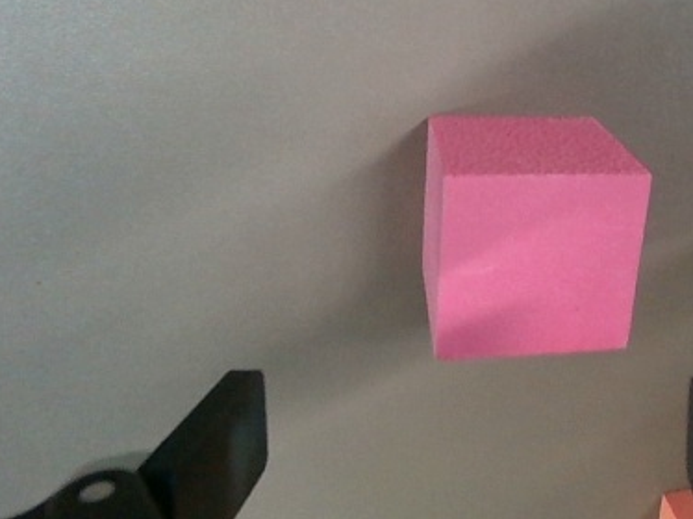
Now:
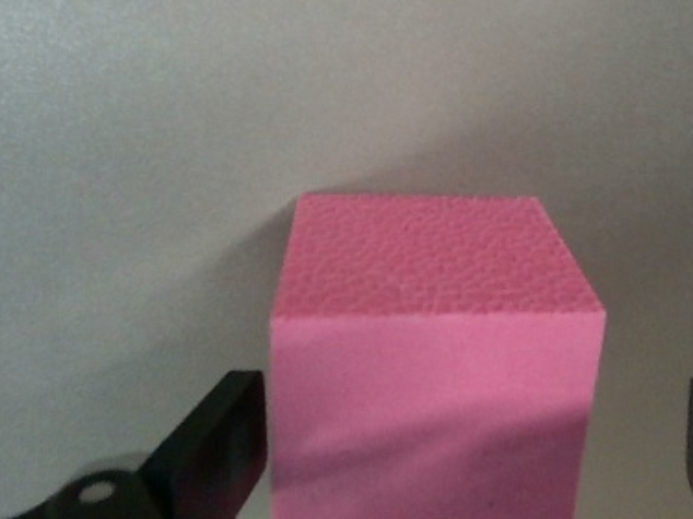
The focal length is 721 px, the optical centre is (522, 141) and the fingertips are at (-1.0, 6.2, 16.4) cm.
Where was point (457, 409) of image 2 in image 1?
[556, 239]
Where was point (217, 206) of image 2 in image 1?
[361, 129]
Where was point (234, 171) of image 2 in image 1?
[371, 102]
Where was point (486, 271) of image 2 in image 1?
[570, 155]
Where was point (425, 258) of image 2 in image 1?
[528, 148]
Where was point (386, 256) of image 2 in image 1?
[502, 148]
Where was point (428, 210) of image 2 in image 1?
[521, 123]
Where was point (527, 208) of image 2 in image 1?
[588, 123]
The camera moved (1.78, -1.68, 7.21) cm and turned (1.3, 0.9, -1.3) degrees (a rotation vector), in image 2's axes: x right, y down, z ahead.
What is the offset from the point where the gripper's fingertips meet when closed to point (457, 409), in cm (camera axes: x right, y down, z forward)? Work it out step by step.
In image 1: (556, 239)
Lens distortion: small
Without the rotation = (556, 239) rotated by (-1.3, -0.9, 1.3) degrees = (542, 256)
Disparity in y = 256 - 409 = -153 px
Pixels from centre = 256 - 141 = 115 px
Depth = (focal length * move down - pixels from centre * move ahead) / disparity = (721 * (-1.68) - 115 * 7.21) / (-153) = (-1211.28 - 829.15) / (-153) = -2040.43 / (-153) = 13.3 cm
Right of the camera = (x - centre x) * depth / focal length = (457 - 522) * 13.3 / 721 = -1.2 cm
Down from the camera = (y - centre y) * depth / focal length = (409 - 141) * 13.3 / 721 = 4.9 cm
Offset = (right, down, depth) - fingertips = (-1.2, 4.9, 13.3) - (-1.0, 6.2, 16.4) = (-0.2, -1.3, -3.1) cm
Would the fingertips close on that exact spot? maybe
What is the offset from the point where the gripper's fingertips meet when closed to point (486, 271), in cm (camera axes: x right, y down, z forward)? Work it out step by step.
In image 1: (570, 155)
Lens distortion: small
Without the rotation = (570, 155) rotated by (-1.3, -0.9, 1.3) degrees = (558, 172)
Disparity in y = 172 - 271 = -99 px
Pixels from centre = 172 - 141 = 31 px
Depth = (focal length * move down - pixels from centre * move ahead) / disparity = (721 * (-1.68) - 31 * 7.21) / (-99) = (-1211.28 - 223.51) / (-99) = -1434.79 / (-99) = 14.5 cm
Right of the camera = (x - centre x) * depth / focal length = (486 - 522) * 14.5 / 721 = -0.7 cm
Down from the camera = (y - centre y) * depth / focal length = (271 - 141) * 14.5 / 721 = 2.6 cm
Offset = (right, down, depth) - fingertips = (-0.7, 2.6, 14.5) - (-1.0, 6.2, 16.4) = (0.3, -3.6, -1.9) cm
Would the fingertips close on that exact spot? no
